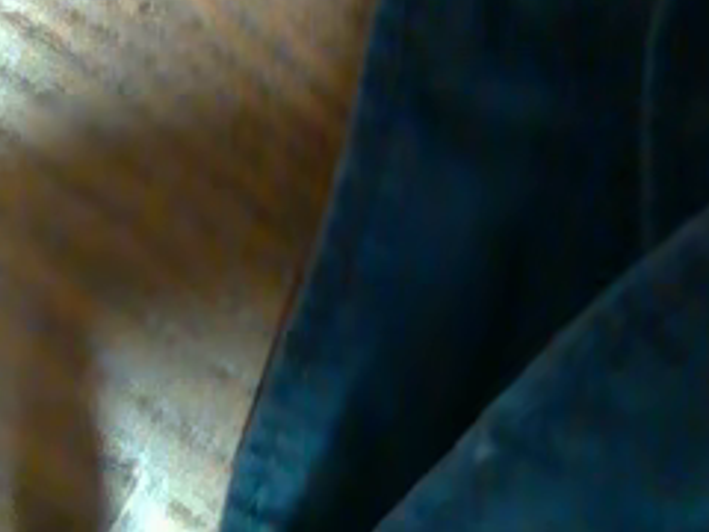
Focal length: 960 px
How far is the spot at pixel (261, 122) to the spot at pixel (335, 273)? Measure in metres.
Somewhere around 0.016m.
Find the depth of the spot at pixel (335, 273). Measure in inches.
Its depth is about 3.6in.
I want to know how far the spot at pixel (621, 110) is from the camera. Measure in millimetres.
It's roughly 90mm from the lens.
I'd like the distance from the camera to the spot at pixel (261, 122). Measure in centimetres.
Maybe 8.7cm.
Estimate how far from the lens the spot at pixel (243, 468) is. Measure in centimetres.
Estimated at 9.8cm.
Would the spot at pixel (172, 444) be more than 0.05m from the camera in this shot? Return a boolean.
True
